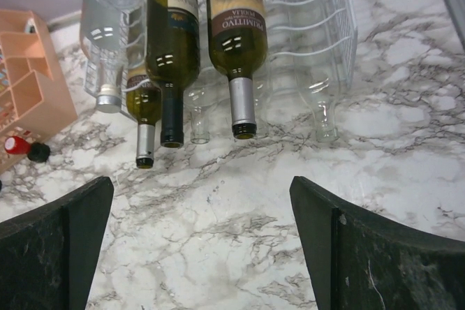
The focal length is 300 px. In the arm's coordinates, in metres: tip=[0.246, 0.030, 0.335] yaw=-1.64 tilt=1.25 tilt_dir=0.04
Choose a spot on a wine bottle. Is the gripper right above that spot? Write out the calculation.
Wine bottle: pixel (142, 97)
Spot straight below the gripper: (283, 232)
Error right in the image ≈ -0.197 m
Error up in the image ≈ 0.212 m
Image right, in the arm's axes = (cos(yaw), sin(yaw)) = (cos(-1.64), sin(-1.64)) = (-0.069, -0.998)
Image up, in the arm's axes = (-sin(yaw), cos(yaw)) = (0.998, -0.069)
Move = error right × image right + error up × image up = -0.197 × (-0.069, -0.998) + 0.212 × (0.998, -0.069) = (0.225, 0.182) m
New position = tip + move = (0.246, 0.030) + (0.225, 0.182) = (0.471, 0.212) m
Length of the move = √(0.225² + 0.182²) = 0.289 m
Lined up (within 0.02 m)? 0.289 ≥ 0.02, so no
